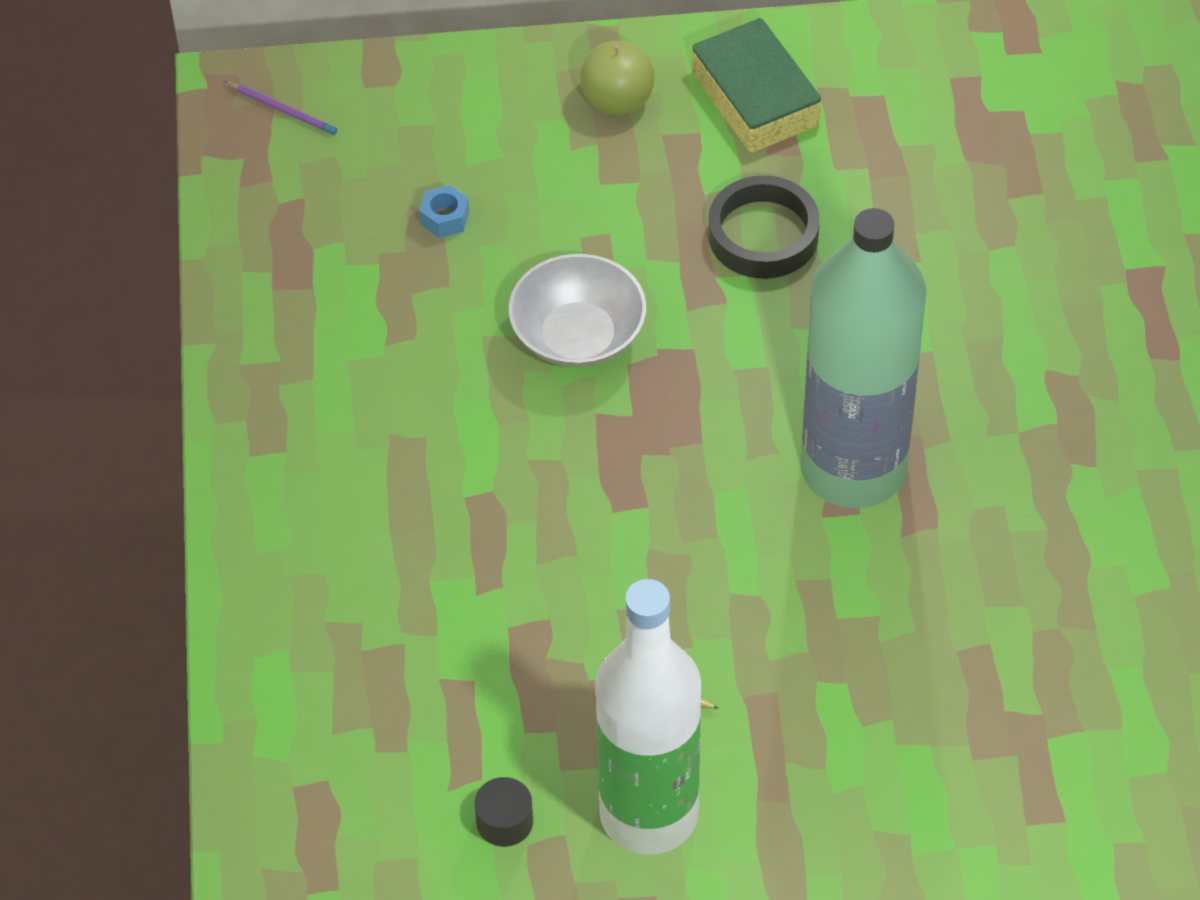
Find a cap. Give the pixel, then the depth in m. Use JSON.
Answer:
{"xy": [503, 811], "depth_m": 2.421}

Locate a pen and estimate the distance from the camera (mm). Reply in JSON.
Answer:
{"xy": [284, 108], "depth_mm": 2864}

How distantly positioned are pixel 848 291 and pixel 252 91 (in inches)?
27.94

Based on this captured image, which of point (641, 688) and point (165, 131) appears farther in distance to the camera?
point (165, 131)

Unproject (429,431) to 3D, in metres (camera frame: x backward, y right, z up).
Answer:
(-2.664, -0.142, 0.015)

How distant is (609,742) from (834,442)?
362 mm

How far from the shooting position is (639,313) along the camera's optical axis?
8.848 ft

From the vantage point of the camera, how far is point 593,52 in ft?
9.299

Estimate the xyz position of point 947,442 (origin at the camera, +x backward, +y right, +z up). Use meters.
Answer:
(-2.649, 0.287, 0.006)

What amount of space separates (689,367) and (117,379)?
3.511 ft

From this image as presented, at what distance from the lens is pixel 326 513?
2618mm

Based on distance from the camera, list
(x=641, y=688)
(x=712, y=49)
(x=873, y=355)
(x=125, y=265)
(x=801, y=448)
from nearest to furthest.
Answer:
(x=641, y=688) → (x=873, y=355) → (x=801, y=448) → (x=712, y=49) → (x=125, y=265)

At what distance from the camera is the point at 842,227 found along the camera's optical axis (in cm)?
278.3

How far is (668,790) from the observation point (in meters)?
2.357

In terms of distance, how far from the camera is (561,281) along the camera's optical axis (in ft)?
8.964

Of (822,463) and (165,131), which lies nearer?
(822,463)

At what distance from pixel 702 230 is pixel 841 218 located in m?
0.122

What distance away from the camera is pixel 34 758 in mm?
3295

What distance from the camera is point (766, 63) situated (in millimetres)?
2845
